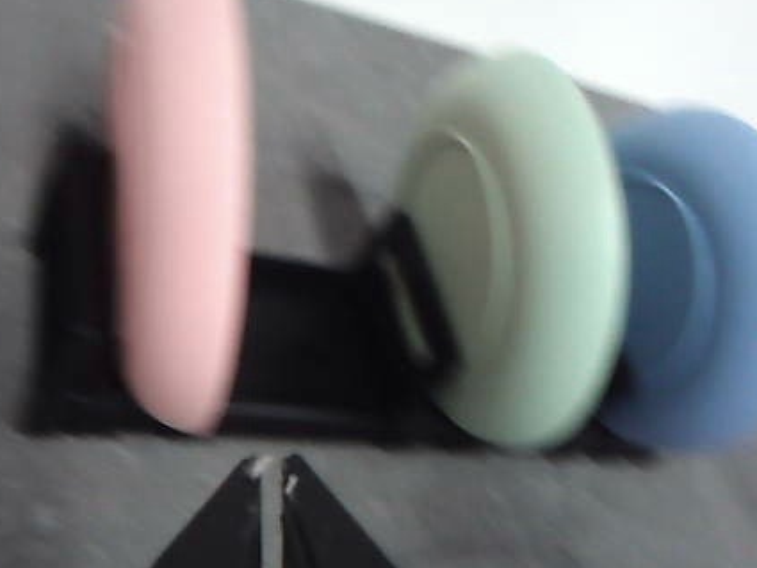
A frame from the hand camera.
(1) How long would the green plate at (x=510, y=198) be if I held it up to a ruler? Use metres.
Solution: Somewhere around 0.178 m.
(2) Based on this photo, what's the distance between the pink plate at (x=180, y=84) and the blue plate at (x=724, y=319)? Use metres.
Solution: Around 0.296 m, point to point.
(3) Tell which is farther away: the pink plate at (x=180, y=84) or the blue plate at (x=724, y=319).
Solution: the blue plate
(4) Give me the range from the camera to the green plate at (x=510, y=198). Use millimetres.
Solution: Looks like 338 mm.
